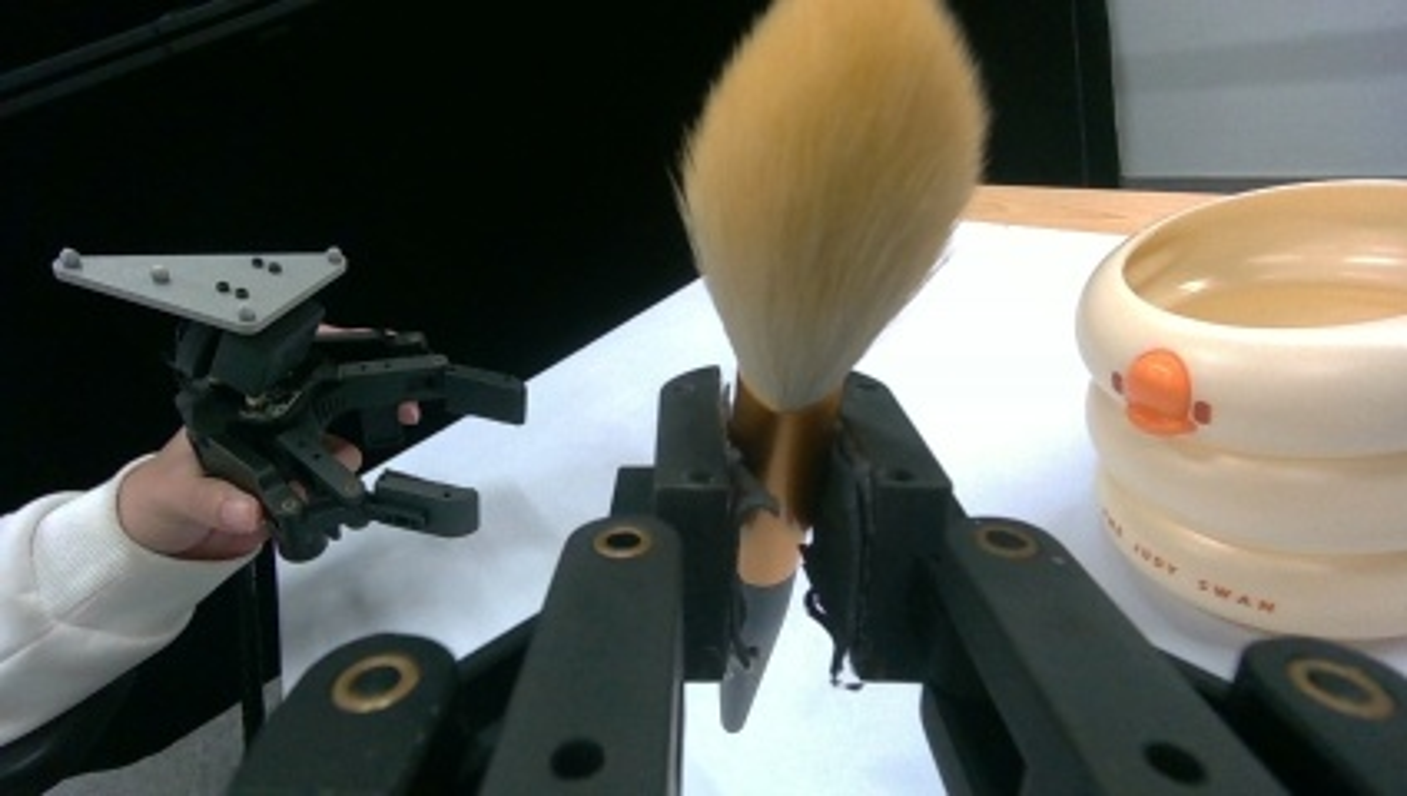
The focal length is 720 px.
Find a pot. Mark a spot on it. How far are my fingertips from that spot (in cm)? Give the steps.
Where the fingertips would meet: pixel (759, 439), depth ~ 11.2 cm
Pot: pixel (1259, 399), depth ~ 16.2 cm
Ahead = object depth - fingertip depth = 16.2 - 11.2 = 5.0 cm
Right of the fingertips ~ 11.8 cm
Down from the fingertips ~ -0.6 cm
Total distance = sqrt(ahead**2 + right**2 + down**2) = sqrt(5.0**2 + 11.8**2 + (-0.6)**2) = 12.8 cm
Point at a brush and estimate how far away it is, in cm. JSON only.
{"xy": [827, 184], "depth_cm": 6.7}
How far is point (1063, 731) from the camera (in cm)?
5.0
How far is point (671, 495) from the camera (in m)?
0.077
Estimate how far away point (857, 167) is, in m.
0.066
